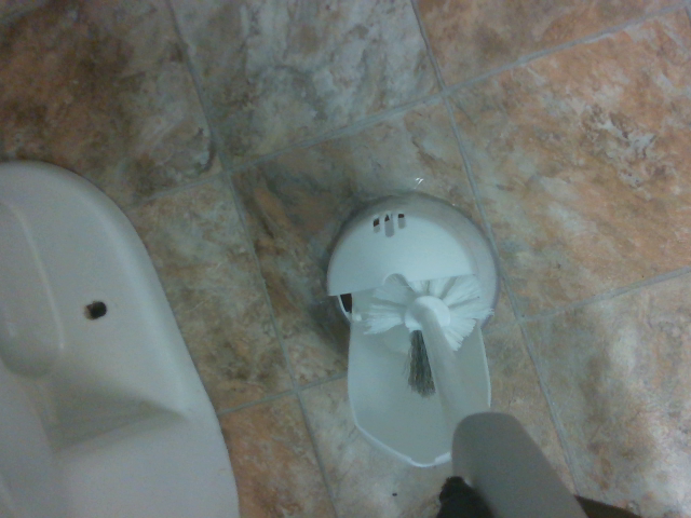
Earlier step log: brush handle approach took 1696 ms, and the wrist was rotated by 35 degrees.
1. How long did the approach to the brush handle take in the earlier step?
The approach took 1696 ms.
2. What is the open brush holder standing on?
The tiled floor
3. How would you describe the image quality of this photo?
The photo is somewhat soft and grainy.
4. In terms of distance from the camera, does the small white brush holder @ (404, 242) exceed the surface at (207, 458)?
No
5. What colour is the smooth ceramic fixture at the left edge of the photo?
White
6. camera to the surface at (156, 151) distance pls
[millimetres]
About 572 mm
